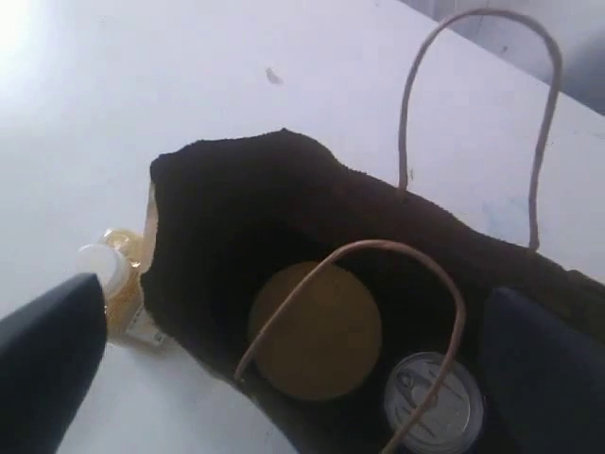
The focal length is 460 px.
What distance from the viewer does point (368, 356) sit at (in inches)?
11.87

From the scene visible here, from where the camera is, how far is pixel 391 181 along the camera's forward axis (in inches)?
21.19

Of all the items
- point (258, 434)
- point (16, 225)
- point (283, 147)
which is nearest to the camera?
point (283, 147)

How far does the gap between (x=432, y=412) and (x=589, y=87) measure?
0.502m

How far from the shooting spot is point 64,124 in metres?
0.622

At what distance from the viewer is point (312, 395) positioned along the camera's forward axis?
291 millimetres

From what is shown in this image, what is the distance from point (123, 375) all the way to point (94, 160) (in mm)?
269

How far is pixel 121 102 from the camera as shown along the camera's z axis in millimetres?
630

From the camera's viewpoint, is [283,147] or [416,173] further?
[416,173]

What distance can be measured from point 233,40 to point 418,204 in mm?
483

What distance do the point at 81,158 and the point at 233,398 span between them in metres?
0.355

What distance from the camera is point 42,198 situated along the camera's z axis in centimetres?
57.2

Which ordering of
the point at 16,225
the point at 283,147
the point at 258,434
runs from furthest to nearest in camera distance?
the point at 16,225
the point at 258,434
the point at 283,147

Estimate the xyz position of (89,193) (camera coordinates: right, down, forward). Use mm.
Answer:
(-257, -15, 569)

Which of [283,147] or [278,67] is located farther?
[278,67]

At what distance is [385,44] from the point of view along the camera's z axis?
0.634m

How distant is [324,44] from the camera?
0.644 metres

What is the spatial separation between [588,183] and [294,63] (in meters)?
0.382

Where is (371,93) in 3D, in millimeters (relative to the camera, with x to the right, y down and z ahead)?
(89, -144, 598)

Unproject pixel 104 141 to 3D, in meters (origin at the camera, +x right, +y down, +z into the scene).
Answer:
(-0.253, -0.083, 0.603)

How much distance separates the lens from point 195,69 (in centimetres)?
64.5

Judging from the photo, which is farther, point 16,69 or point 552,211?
point 16,69

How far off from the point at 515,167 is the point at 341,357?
345 millimetres
